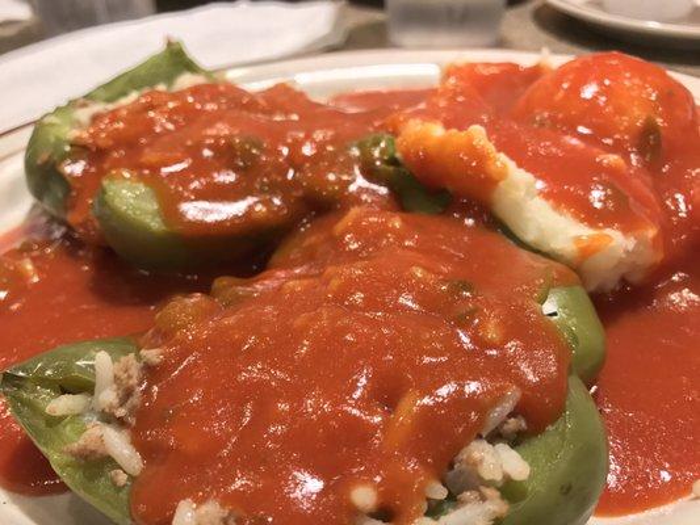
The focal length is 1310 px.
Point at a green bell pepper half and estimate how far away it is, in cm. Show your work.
Pixel: (67, 121)
Edges: (26, 181), (179, 43)
Size in the image = √((179 - 26)² + (181 - 43)²) = 206 px
Physical size ≈ 5.7 cm
Depth = focal length × physical size / size in the image = 1310 × 5.7 / 206 = 36.2 cm
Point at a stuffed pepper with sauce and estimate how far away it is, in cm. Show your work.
Pixel: (196, 164)
Edges: (25, 167), (356, 162)
Size in the image = √((356 - 25)² + (167 - 162)²) = 331 px
Physical size ≈ 8.6 cm
Depth = focal length × physical size / size in the image = 1310 × 8.6 / 331 = 34.0 cm
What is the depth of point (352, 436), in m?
0.255
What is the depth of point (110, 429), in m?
0.267
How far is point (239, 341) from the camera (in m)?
0.272
